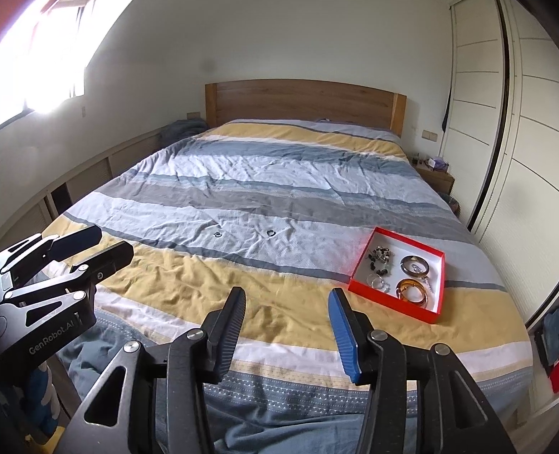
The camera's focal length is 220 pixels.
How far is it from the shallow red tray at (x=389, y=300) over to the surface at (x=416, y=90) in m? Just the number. 2.1
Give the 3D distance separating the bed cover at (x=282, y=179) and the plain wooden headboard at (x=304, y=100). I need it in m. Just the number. 1.2
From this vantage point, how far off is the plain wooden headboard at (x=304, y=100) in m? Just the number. 1.7
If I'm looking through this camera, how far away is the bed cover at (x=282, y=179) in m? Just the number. 0.9
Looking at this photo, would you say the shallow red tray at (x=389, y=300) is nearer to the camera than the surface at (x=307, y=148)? yes
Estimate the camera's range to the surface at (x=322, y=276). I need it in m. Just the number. 0.5
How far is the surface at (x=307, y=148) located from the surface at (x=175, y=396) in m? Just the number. 1.4
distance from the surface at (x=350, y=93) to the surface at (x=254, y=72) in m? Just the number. 0.9
